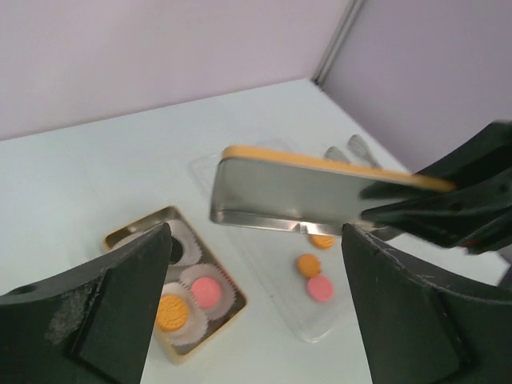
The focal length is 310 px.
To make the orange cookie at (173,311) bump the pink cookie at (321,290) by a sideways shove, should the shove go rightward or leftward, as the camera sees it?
rightward
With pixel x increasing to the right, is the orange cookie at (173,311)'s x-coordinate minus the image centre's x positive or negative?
negative
